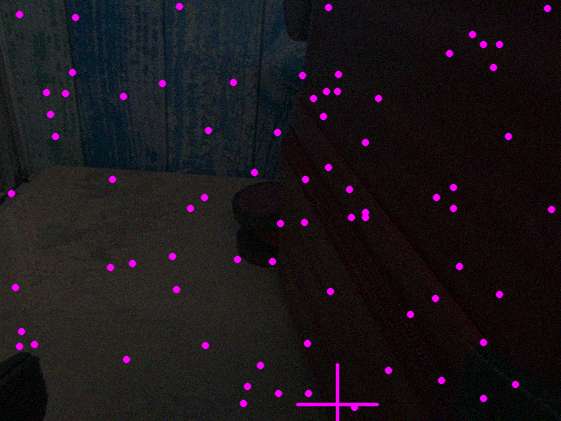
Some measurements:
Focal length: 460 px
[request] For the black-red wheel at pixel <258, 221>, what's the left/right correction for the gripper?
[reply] My estimate is 0.5 cm right.
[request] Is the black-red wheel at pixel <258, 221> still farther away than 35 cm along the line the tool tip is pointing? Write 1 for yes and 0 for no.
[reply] 0
